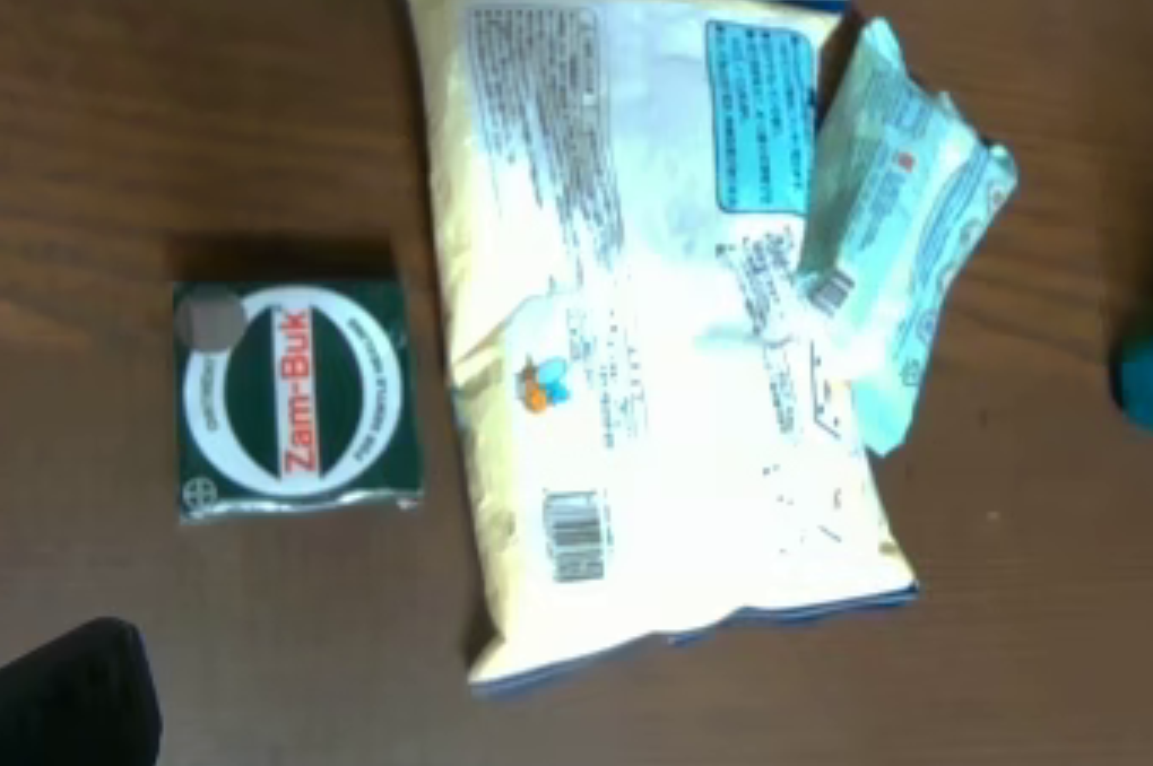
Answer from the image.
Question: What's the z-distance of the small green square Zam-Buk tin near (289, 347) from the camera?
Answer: Close to 11.5in.

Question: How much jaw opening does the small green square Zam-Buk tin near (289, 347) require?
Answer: Something like 2.3in.

